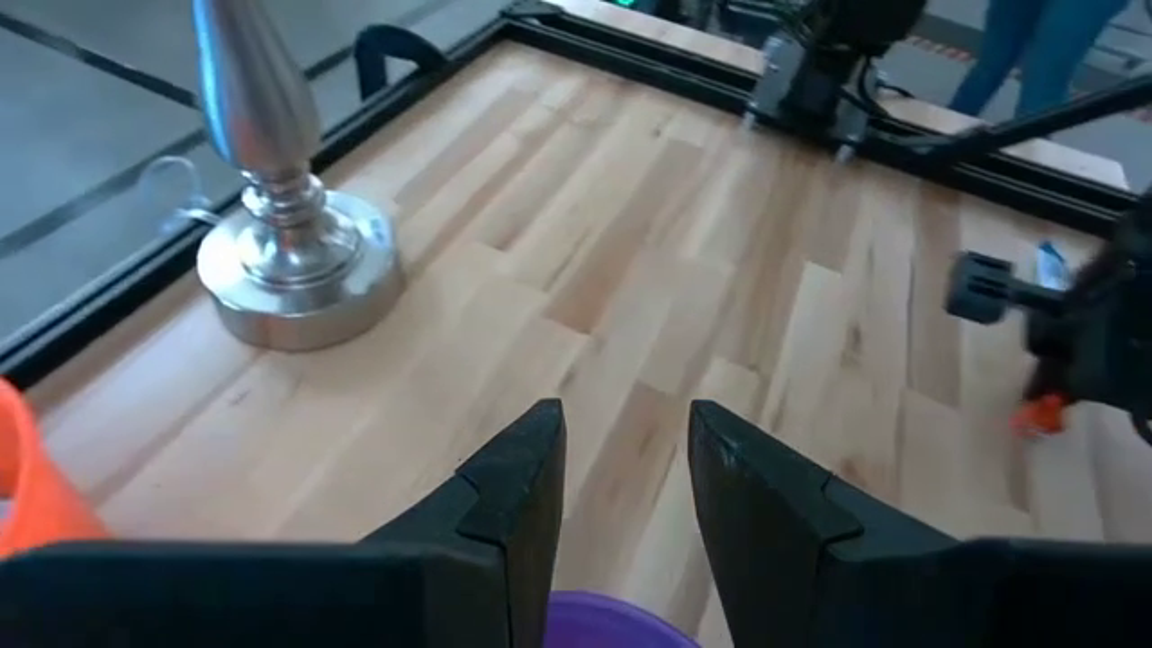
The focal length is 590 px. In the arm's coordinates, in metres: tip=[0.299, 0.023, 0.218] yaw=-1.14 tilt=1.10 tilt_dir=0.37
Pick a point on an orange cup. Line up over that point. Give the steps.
Orange cup: at (49, 519)
Going straight down, the gripper lands at: (569, 624)
Error right in the picture: about -0.193 m
Error up in the picture: about 0.033 m
Picture right, in the arm's axes = (cos(yaw), sin(yaw)) = (cos(-1.14), sin(-1.14)) = (0.418, -0.909)
Picture up, in the arm's axes = (-sin(yaw), cos(yaw)) = (0.909, 0.418)
Move = error right * picture right + error up * picture up = -0.193 * (0.418, -0.909) + 0.033 * (0.909, 0.418) = (-0.051, 0.189) m
Goal = tip + move = (0.299, 0.023) + (-0.051, 0.189) = (0.248, 0.212) m
Length of the move = sqrt((-0.051)^2 + 0.189^2) = 0.196 m
Lined up already (within 0.02 m)? 0.196 >= 0.02, so no
